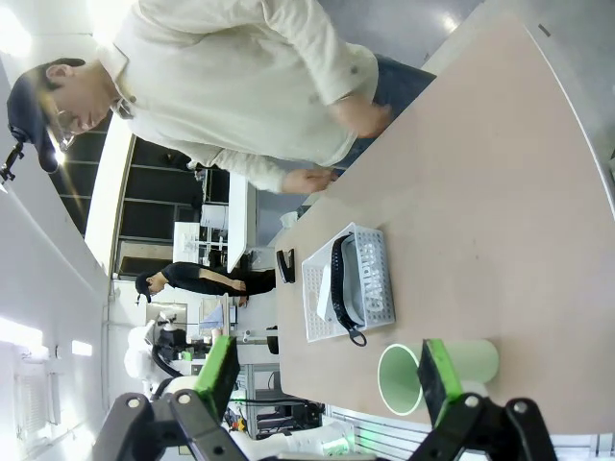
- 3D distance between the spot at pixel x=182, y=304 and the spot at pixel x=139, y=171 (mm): 2577
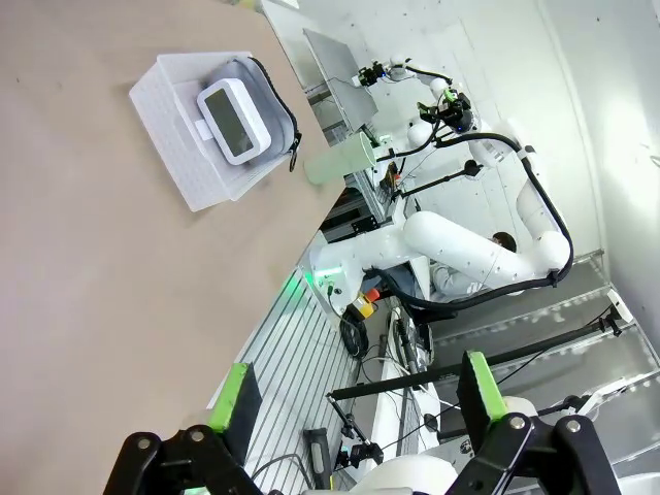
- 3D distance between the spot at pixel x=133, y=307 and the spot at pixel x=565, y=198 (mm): 3618
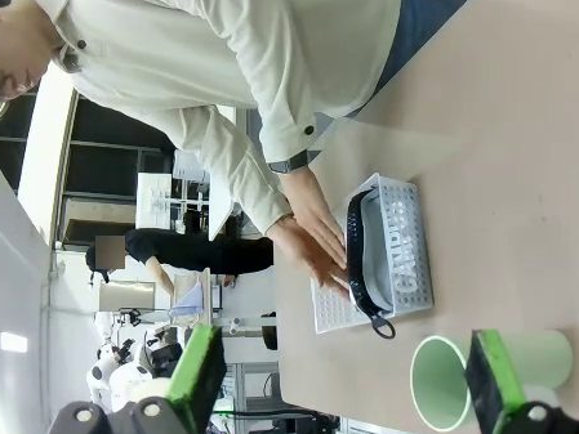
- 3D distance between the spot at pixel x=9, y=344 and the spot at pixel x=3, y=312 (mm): 339
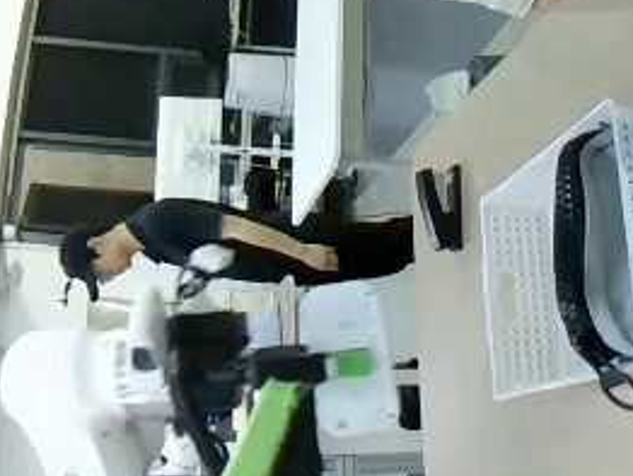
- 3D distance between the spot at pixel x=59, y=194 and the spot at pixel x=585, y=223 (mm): 6004
